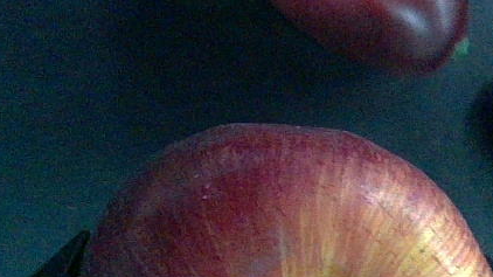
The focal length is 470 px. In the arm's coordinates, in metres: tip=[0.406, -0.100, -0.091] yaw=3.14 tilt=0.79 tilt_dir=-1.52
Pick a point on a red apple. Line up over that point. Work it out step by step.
Red apple: pixel (283, 269)
Where the gripper would land: (266, 250)
Offset right in the image ≈ 0.001 m
Offset up in the image ≈ -0.004 m
Image right, in the arm's axes = (cos(yaw), sin(yaw)) = (cos(3.14), sin(3.14)) = (-1.000, 0.002)
Image up, in the arm's axes = (-sin(yaw), cos(yaw)) = (-0.002, -1.000)
Move = offset right * image right + offset up * image up = 0.001 * (-1.000, 0.002) + (-0.004) * (-0.002, -1.000) = (-0.001, 0.004) m
Goal = tip + move = (0.406, -0.100) + (-0.001, 0.004) = (0.405, -0.096) m
Distance to move = sqrt((-0.001)^2 + 0.004^2) = 0.004 m
Already lined up (within 0.02 m)? 0.004 < 0.02, so yes
